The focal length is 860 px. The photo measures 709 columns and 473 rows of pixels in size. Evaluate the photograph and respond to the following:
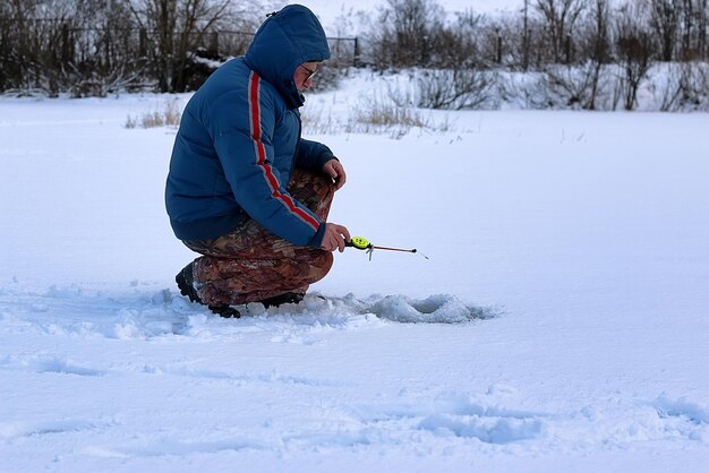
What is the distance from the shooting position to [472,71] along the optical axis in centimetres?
1780

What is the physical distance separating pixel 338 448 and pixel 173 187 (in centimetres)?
140

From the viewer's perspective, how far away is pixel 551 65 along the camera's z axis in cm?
1916

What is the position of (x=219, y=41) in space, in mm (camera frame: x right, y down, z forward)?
(-3291, -4751, 20906)

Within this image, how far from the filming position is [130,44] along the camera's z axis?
20031 mm

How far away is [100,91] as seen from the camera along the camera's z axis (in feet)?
61.9

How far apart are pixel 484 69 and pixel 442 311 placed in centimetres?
1684

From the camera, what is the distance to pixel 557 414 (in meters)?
2.07

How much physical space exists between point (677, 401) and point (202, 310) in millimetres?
1643

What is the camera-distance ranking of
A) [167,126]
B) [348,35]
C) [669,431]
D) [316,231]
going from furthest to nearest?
[348,35], [167,126], [316,231], [669,431]

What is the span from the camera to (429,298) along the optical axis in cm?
324

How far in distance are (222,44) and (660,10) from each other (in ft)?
33.8

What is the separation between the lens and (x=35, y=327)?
2748 mm

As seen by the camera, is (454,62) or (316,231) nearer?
(316,231)

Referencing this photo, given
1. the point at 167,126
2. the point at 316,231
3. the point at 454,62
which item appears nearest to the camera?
the point at 316,231

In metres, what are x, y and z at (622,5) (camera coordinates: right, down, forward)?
(6.53, -5.65, 20.97)

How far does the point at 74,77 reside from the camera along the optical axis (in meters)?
18.9

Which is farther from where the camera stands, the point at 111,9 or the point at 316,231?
the point at 111,9

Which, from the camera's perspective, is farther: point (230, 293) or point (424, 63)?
point (424, 63)

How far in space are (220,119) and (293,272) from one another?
2.07 ft

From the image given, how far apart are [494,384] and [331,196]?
50.3 inches

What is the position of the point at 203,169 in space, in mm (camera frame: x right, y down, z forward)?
(-506, -226, 2879)

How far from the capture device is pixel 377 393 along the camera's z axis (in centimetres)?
221
